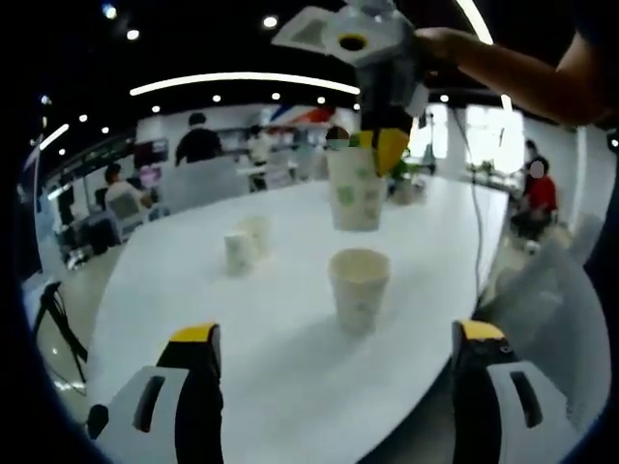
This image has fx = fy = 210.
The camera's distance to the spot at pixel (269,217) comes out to 0.717 metres.
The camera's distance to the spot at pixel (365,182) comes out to 0.191 metres.
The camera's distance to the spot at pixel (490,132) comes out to 3.355 metres.
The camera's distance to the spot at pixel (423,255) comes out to 0.439 metres.
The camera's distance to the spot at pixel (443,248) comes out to 0.460 metres.
